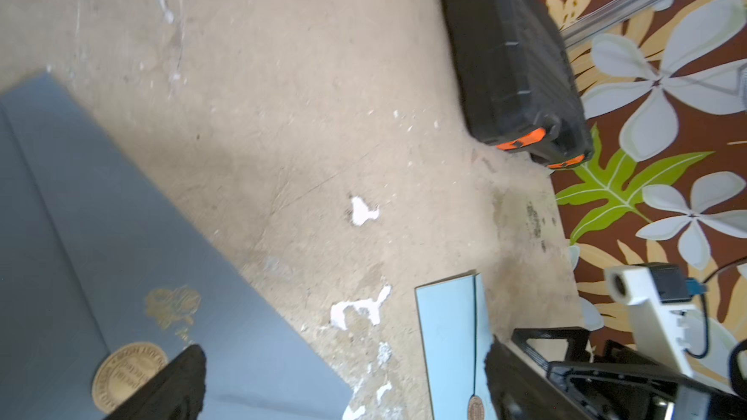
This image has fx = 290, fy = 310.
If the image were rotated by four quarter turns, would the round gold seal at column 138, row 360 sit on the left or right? left
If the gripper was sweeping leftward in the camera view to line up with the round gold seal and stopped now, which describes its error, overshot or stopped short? stopped short
